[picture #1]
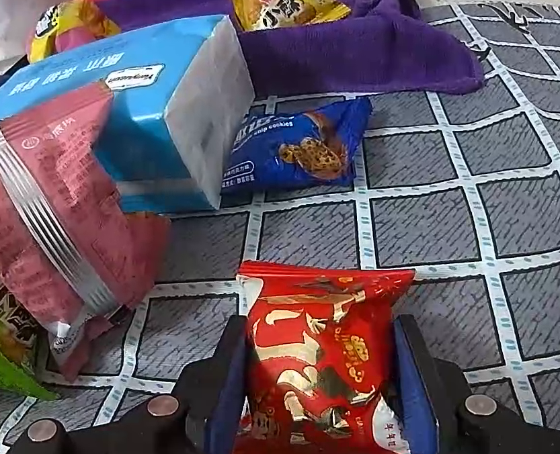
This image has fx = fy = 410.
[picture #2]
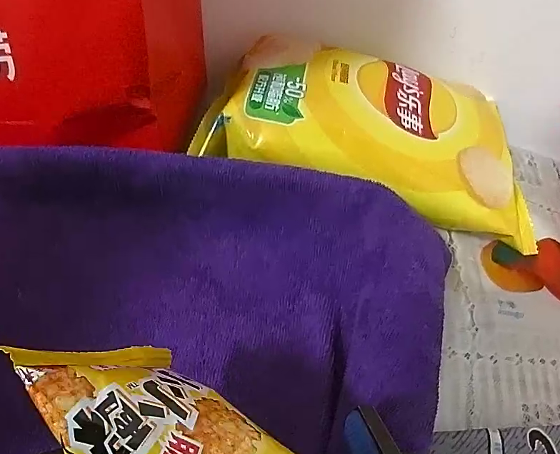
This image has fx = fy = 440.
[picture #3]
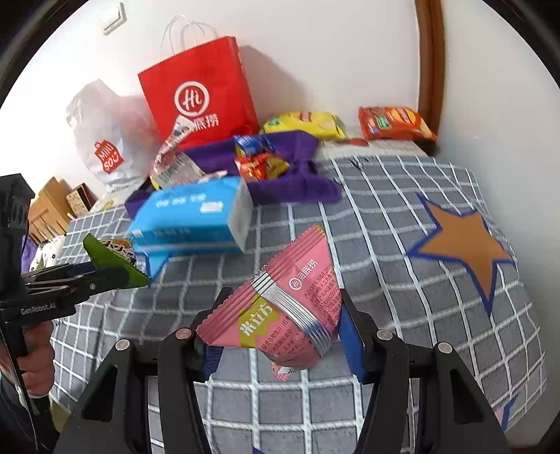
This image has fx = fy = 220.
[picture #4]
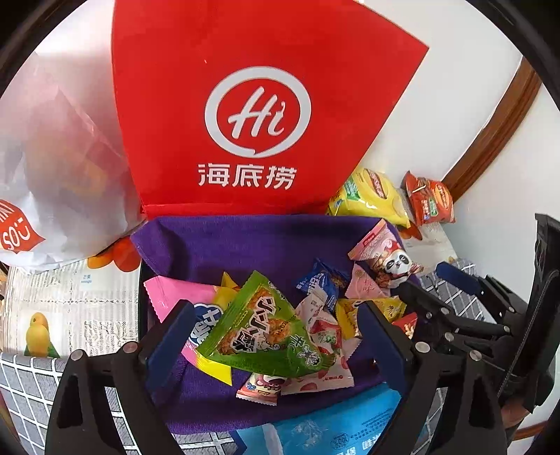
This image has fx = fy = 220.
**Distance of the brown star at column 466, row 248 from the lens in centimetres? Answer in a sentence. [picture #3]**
The camera is 19.5 cm from the brown star at column 466, row 248.

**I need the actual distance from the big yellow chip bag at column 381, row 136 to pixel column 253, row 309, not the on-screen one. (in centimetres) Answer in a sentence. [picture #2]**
It's about 10.6 cm.

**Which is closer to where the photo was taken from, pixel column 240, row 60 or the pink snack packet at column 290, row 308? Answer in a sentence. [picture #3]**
The pink snack packet at column 290, row 308 is nearer.

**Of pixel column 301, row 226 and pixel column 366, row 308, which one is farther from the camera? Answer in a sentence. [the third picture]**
I think pixel column 301, row 226.

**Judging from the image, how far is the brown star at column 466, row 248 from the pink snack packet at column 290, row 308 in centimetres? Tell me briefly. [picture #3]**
24.6 cm or so.

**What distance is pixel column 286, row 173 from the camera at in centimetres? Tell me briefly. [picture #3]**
33.5 cm from the camera.

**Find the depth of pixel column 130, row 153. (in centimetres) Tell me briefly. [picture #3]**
About 40.5 cm from the camera.

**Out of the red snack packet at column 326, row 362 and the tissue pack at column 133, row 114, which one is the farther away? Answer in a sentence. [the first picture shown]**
The tissue pack is further away.

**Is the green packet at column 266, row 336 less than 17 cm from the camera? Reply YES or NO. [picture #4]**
YES

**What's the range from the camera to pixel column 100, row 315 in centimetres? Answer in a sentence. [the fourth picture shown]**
It's 16.5 cm away.

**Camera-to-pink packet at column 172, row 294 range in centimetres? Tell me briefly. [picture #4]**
Approximately 14.4 cm.

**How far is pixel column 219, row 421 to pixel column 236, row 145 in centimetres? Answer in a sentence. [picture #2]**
They're about 14.4 cm apart.

